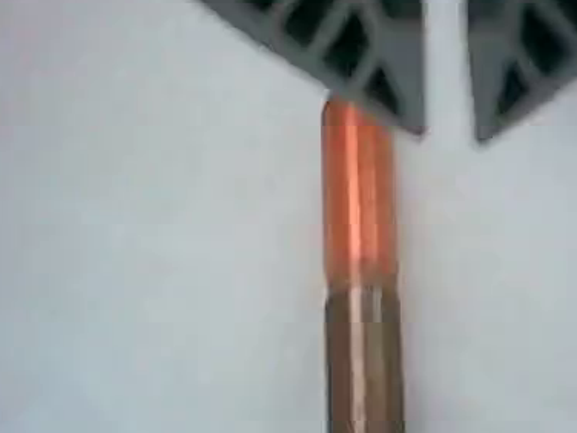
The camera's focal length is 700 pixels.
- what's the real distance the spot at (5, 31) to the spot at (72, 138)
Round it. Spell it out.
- three centimetres
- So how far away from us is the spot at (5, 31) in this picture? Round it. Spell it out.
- eighteen centimetres
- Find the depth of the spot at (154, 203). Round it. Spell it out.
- twenty centimetres
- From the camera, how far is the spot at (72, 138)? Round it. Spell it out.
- nineteen centimetres
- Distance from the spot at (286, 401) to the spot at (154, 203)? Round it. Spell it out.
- eight centimetres
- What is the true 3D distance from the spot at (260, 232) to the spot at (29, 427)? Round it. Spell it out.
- ten centimetres
